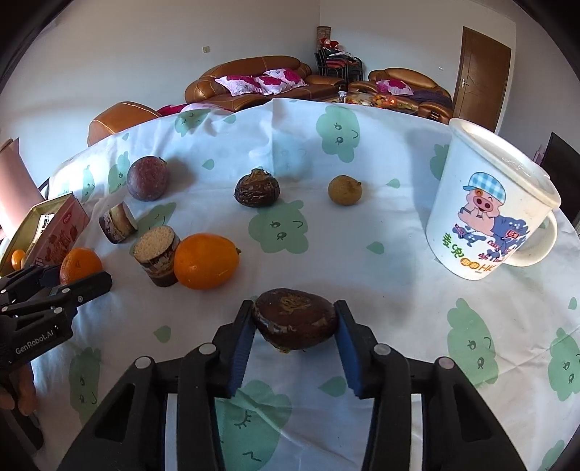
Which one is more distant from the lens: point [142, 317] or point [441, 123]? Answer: point [441, 123]
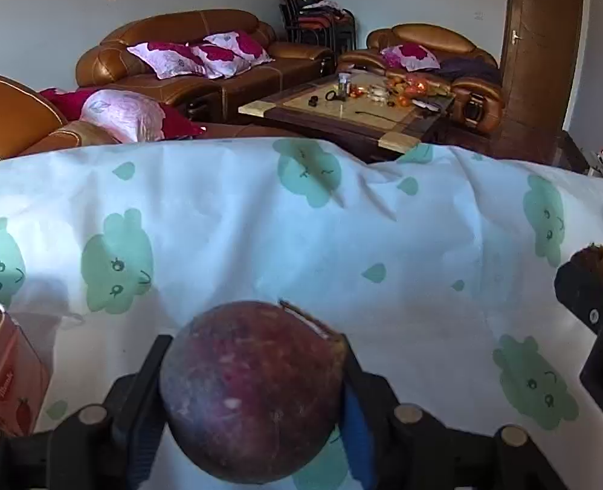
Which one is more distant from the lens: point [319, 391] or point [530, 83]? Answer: point [530, 83]
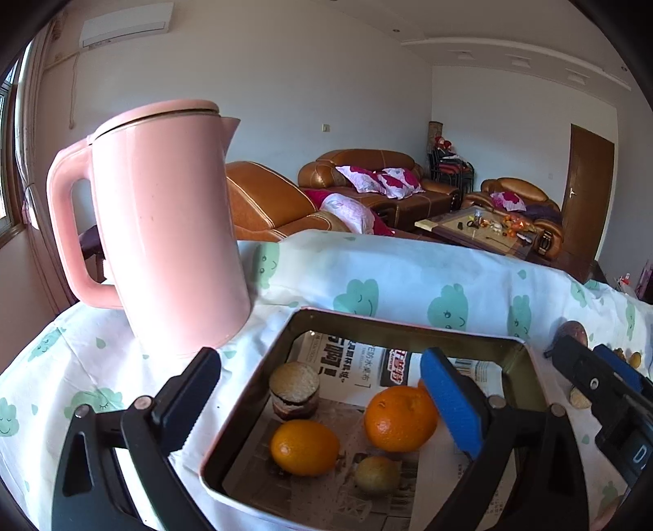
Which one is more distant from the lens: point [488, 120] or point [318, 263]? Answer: point [488, 120]
